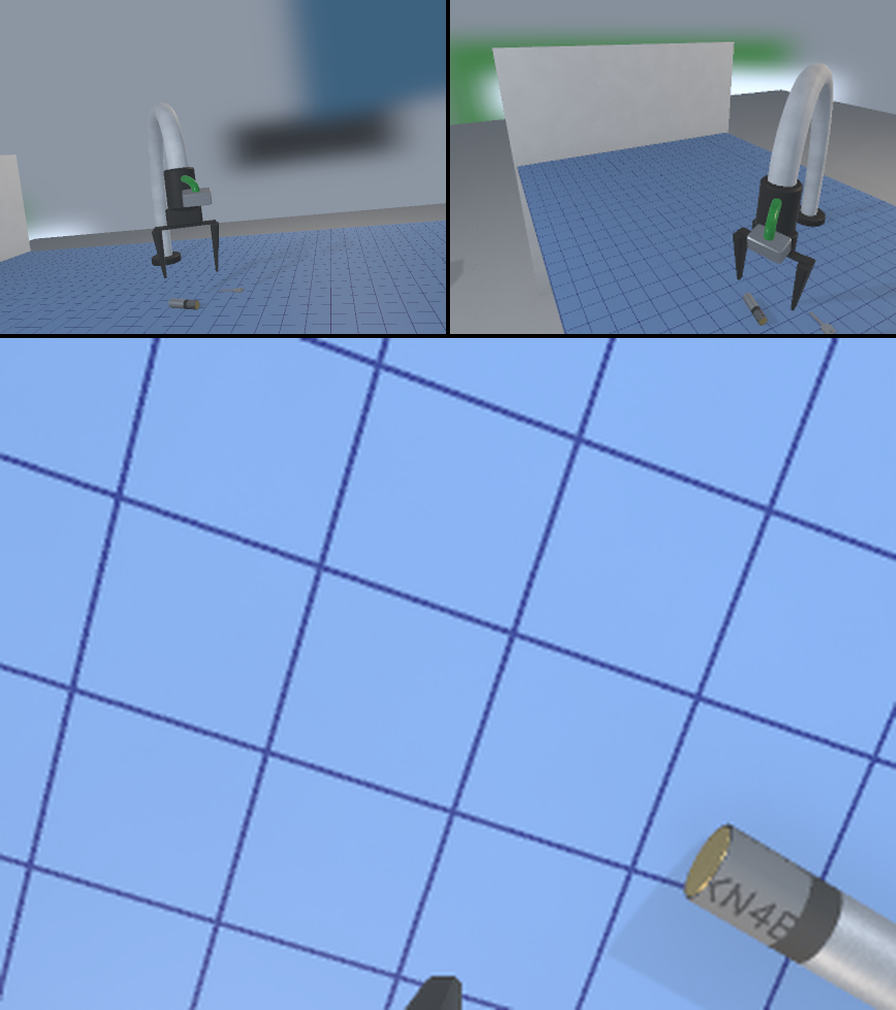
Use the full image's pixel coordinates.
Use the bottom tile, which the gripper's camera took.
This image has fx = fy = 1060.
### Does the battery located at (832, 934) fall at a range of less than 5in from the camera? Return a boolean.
False

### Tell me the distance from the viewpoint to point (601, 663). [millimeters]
220mm

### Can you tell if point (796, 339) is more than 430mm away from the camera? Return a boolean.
False

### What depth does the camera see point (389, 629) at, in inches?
8.8in

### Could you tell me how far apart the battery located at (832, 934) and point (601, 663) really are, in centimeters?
7.4cm

